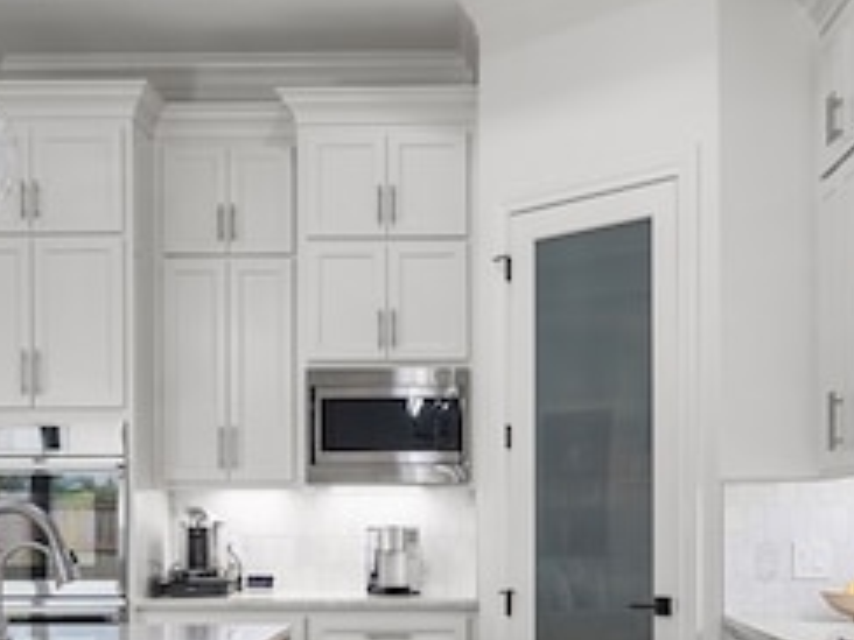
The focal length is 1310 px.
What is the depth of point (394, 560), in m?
5.660
